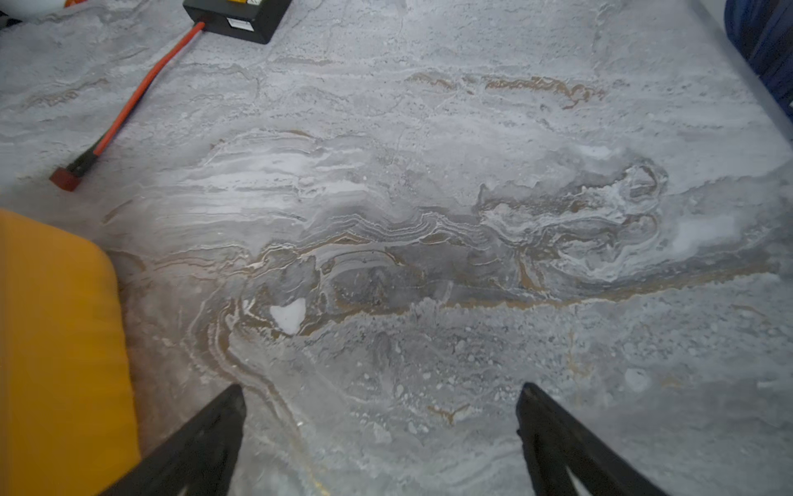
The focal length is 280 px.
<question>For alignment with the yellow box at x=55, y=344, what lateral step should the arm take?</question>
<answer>6.0 inches to the left</answer>
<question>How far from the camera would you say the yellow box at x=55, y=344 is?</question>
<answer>5.0 inches</answer>
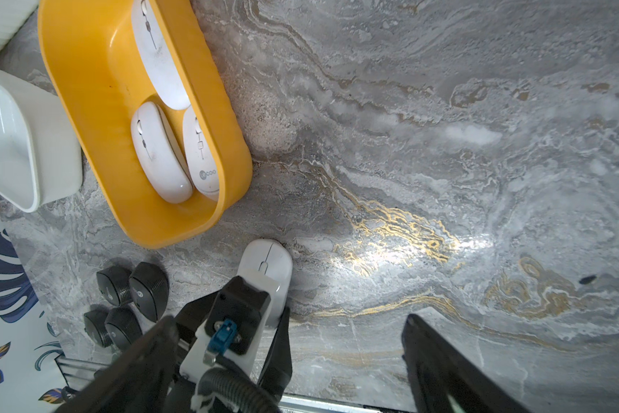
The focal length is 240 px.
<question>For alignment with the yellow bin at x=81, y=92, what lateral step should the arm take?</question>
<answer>9.4 inches to the left</answer>
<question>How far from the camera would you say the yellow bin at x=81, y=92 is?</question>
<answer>10.6 inches</answer>
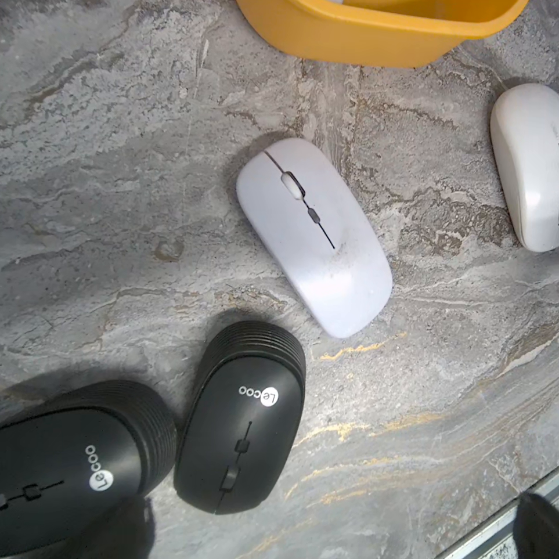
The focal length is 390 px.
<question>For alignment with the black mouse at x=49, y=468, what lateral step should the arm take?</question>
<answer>4.8 inches to the left</answer>
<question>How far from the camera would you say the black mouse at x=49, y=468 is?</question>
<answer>6.6 inches</answer>
